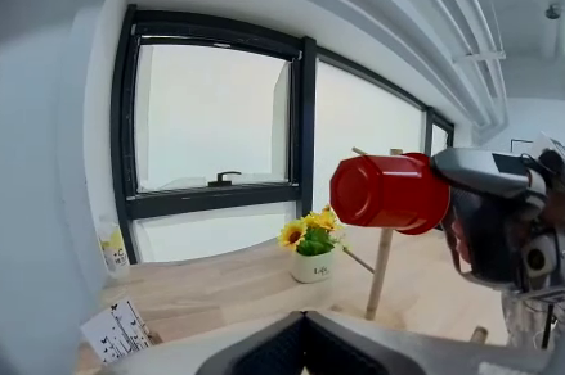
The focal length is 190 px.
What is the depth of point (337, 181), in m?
0.133
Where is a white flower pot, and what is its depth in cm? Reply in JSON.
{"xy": [306, 269], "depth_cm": 48.8}
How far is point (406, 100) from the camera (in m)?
1.557
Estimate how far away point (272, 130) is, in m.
1.005
